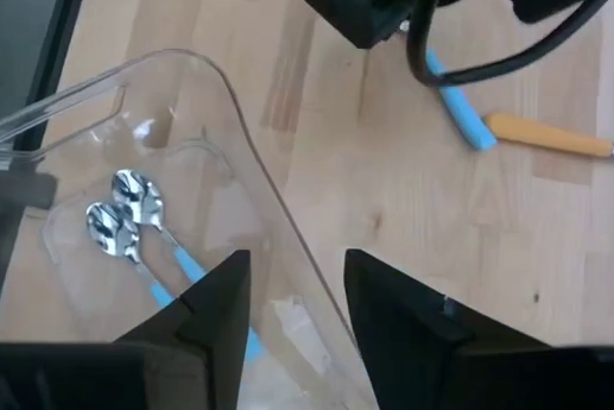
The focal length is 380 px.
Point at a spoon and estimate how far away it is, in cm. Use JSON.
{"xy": [113, 232], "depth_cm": 27.3}
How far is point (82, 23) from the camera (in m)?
0.303
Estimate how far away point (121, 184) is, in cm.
27.1
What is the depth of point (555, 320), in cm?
28.0
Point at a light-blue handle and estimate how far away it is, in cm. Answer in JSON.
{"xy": [475, 131], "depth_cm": 28.9}
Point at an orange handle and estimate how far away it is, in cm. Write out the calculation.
Position in the image: (517, 130)
Opposite edges: (485, 121), (611, 152)
Span in pixels = sqrt((611 - 485)^2 + (152 - 121)^2) = 130 px
True span: about 10.0 cm
Depth = focal length * true span / span in pixels = 380 * 10.0 / 130 = 29.2 cm
